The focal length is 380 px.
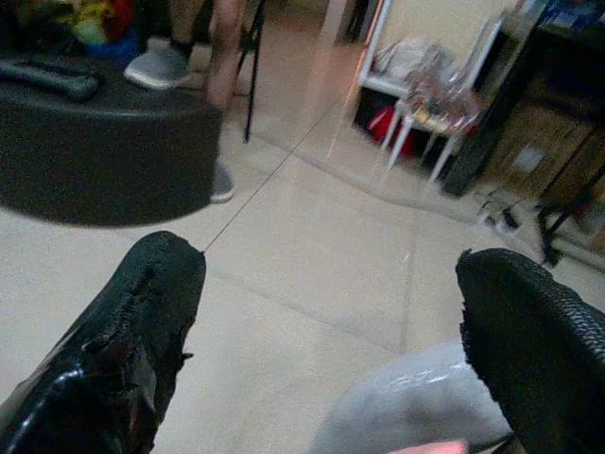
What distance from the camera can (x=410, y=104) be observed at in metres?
1.554

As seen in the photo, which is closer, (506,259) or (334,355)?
(506,259)

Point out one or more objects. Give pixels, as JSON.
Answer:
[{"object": "grey pillow", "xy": [407, 416]}]

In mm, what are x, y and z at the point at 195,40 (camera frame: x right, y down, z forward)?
(-303, -514, 1069)

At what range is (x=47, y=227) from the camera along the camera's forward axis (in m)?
0.982

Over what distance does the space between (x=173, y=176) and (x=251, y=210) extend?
28.6cm

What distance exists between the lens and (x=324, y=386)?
2.691 ft

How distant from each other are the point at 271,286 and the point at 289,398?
0.292 m

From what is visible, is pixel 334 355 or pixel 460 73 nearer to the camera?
pixel 334 355

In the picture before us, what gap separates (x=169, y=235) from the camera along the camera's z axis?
0.373ft

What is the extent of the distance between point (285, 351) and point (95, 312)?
0.840 metres

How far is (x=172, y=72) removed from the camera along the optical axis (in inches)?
39.53

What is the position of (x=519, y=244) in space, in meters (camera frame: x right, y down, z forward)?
(0.805, 0.076, 1.430)

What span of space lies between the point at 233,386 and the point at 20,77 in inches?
32.11

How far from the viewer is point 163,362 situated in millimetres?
73

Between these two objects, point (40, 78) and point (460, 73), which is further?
point (460, 73)

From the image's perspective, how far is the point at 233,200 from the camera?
123.6cm

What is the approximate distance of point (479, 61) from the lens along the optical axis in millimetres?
1626
